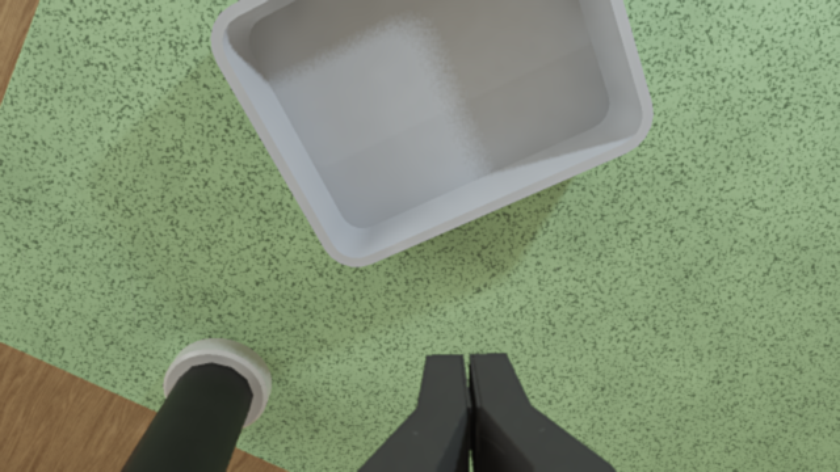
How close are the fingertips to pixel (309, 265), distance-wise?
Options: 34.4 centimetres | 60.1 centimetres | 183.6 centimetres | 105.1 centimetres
34.4 centimetres
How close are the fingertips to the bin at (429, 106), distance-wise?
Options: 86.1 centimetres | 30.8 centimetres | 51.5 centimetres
30.8 centimetres
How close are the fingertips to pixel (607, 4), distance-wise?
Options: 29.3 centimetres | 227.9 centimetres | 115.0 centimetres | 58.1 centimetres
29.3 centimetres
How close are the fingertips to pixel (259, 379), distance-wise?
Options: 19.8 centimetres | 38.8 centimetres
38.8 centimetres
